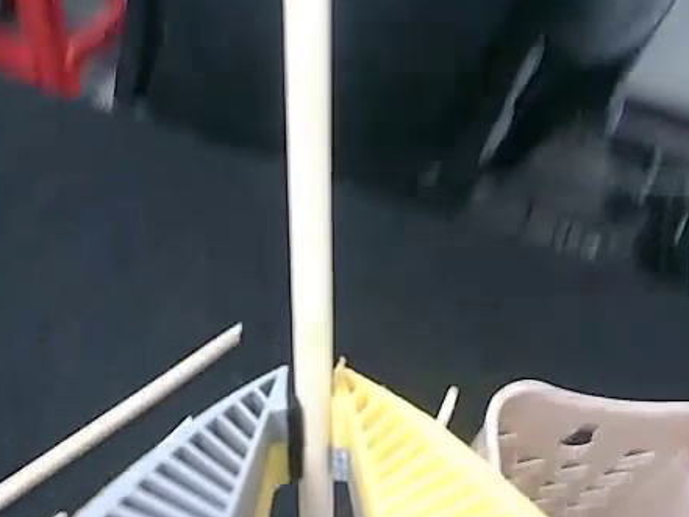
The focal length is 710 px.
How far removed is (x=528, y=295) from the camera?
43.9 cm

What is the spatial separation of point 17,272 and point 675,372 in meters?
0.380

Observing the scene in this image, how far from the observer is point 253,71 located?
703 millimetres

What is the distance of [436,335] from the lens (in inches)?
16.08

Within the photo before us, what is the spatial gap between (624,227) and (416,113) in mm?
865

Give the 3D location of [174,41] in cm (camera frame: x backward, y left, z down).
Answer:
(-73.9, 17.7, -22.6)

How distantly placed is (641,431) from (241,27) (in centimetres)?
55.6

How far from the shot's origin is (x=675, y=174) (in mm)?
1532

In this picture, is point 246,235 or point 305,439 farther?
point 246,235

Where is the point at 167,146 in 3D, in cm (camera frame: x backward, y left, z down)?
(-45.8, 11.4, -7.3)

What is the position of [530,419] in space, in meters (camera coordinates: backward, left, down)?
(-0.230, -0.060, 0.052)

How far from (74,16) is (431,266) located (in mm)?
1365

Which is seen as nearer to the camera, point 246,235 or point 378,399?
point 378,399

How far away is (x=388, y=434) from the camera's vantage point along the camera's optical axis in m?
0.110

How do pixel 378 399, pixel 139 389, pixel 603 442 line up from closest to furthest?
pixel 378 399 < pixel 603 442 < pixel 139 389

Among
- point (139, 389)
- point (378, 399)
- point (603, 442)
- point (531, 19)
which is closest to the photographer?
point (378, 399)

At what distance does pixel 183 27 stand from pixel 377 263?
412 millimetres

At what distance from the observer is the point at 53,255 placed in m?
0.392

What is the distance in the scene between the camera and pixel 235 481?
0.097 m

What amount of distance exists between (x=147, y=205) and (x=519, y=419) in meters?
0.275

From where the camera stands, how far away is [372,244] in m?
0.440

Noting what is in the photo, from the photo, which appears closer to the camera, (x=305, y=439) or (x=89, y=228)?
(x=305, y=439)

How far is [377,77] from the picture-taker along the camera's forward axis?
659mm
